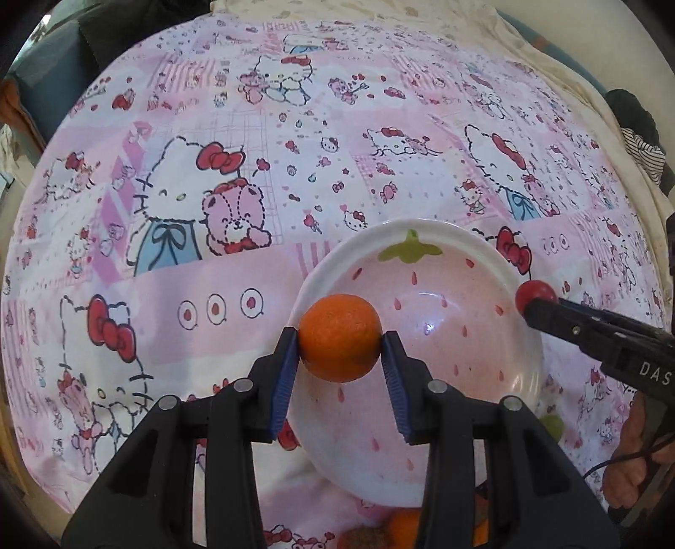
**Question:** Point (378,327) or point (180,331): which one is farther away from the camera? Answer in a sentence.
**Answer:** Point (180,331) lies farther out.

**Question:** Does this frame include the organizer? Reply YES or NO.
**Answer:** NO.

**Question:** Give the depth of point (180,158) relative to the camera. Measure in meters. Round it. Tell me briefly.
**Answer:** Roughly 0.18 m from the viewpoint.

